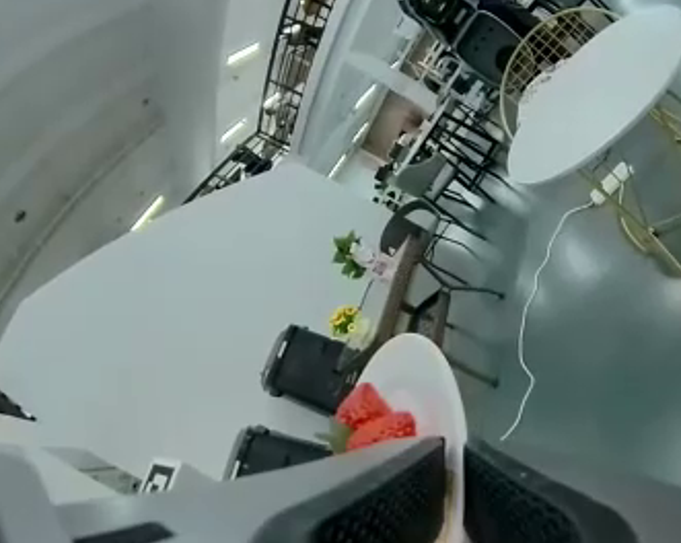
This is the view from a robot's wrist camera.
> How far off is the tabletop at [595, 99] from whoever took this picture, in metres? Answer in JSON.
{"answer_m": 0.400}
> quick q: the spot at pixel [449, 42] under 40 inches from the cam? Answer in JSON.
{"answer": false}
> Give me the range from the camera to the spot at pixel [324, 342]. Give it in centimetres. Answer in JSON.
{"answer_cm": 249.9}
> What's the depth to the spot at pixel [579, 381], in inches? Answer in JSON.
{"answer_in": 31.8}
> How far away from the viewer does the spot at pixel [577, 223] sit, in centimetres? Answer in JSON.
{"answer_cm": 118.0}
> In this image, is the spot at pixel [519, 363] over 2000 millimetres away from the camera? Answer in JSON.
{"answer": false}
